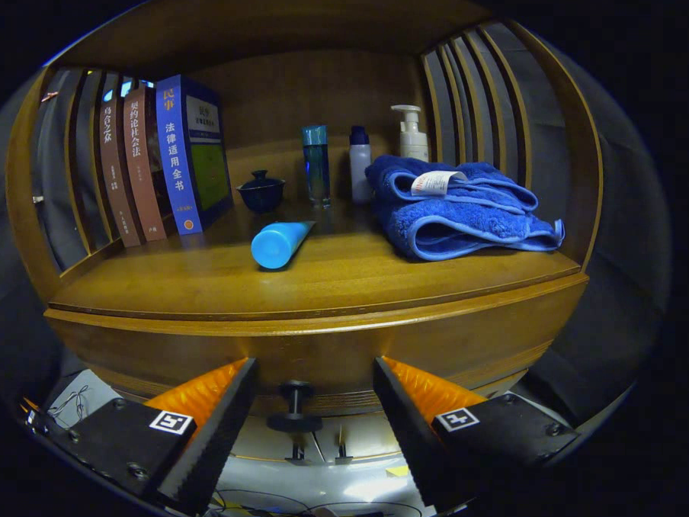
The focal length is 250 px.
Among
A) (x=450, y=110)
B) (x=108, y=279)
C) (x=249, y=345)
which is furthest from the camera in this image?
(x=450, y=110)

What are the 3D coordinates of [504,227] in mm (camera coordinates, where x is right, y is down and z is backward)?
(135, -30, -177)

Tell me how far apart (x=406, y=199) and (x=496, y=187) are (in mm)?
103

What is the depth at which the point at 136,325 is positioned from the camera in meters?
0.113

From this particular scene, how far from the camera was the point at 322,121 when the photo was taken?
1.279 ft

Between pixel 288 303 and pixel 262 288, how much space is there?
0.027 metres

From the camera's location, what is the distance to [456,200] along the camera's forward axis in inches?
7.17

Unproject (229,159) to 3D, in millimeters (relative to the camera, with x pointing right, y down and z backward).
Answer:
(-207, -213, -395)

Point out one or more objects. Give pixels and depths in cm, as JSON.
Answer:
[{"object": "dark lidded teacup", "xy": [261, 191], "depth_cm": 31.3}, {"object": "folded blue towel", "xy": [458, 208], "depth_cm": 17.9}, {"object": "tall teal bottle", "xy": [315, 165], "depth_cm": 34.7}, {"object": "drawer", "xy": [309, 348], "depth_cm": 12.2}, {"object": "dark cap", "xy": [360, 136], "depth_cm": 34.3}, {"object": "pump dispenser", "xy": [411, 134], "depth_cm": 34.4}]

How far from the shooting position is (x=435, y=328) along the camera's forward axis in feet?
0.418

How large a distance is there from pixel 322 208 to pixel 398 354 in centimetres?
27.3

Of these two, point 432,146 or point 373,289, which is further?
point 432,146

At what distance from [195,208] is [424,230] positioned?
10.48 inches

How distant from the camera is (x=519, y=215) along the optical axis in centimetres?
18.6

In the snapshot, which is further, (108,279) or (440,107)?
(440,107)

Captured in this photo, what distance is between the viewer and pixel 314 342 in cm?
12.1

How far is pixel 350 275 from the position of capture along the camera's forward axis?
168mm

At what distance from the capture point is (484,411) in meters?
0.066
